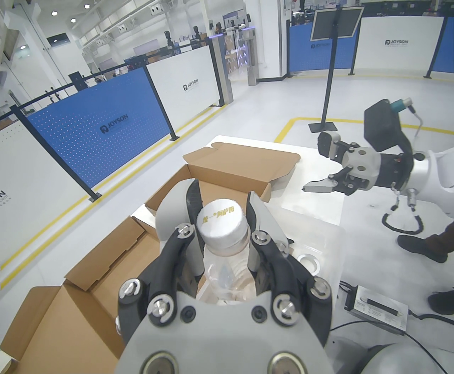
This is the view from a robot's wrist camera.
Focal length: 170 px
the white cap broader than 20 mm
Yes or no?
yes
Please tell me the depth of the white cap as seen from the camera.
The estimated depth of the white cap from the camera is 111 mm.
